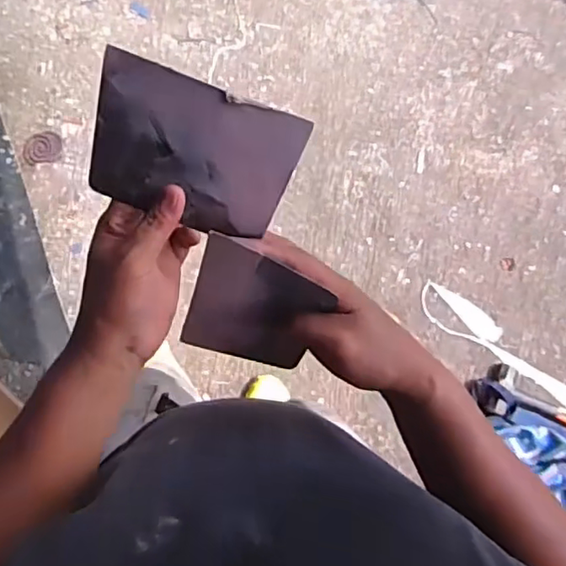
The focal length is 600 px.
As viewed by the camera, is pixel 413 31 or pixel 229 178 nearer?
pixel 229 178

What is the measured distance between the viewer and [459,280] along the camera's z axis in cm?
165.9

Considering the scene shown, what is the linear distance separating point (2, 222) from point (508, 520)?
1.49 meters

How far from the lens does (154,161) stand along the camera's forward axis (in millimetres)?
406

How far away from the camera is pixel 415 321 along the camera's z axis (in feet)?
5.39

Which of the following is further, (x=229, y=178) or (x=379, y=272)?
(x=379, y=272)

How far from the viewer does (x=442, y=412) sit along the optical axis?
44.4cm

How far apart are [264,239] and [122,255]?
0.10 meters

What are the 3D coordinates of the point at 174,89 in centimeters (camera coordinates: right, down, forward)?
(-7.1, -12.6, 38.6)

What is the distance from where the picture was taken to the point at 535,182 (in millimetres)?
1717

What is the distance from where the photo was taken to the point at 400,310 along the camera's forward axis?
1.63m

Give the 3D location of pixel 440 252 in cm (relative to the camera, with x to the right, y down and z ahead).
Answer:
(42.2, -8.4, 166.5)

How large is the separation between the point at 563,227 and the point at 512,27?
1.967 feet

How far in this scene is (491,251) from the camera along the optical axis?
1683 mm

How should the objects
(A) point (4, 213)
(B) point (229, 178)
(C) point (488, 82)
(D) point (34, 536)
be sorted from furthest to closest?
(C) point (488, 82) → (A) point (4, 213) → (B) point (229, 178) → (D) point (34, 536)

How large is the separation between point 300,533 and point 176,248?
239 mm

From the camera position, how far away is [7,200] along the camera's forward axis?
157.3 centimetres

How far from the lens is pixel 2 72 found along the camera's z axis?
5.295 feet

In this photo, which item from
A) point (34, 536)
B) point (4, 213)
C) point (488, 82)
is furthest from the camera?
point (488, 82)

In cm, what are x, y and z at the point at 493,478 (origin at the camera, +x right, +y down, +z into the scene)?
(15.3, 14.3, 45.3)

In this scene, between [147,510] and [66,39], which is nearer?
[147,510]

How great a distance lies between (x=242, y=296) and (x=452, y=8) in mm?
1619

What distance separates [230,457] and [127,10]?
1.56 meters
